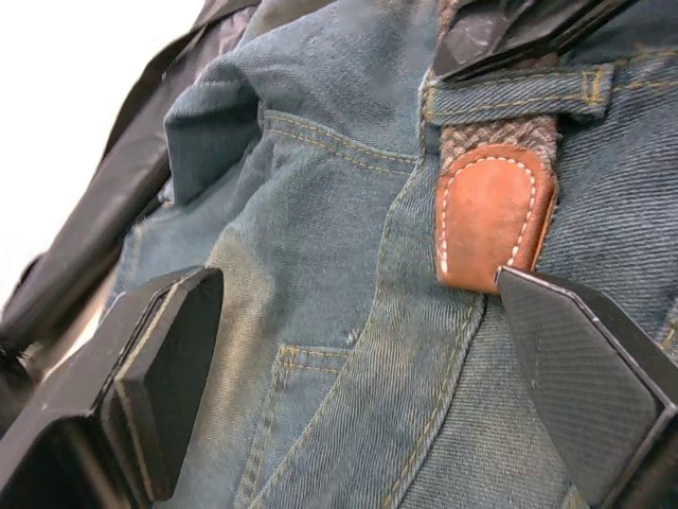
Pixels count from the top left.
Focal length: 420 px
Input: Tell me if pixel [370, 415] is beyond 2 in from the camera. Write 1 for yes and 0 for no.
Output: 1
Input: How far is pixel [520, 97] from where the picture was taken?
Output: 11.0 cm
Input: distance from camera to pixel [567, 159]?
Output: 11.4 cm
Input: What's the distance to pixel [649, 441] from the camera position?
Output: 5.8 cm
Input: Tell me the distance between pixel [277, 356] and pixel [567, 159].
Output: 11.3 cm
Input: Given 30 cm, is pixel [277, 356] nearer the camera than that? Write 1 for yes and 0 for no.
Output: 1
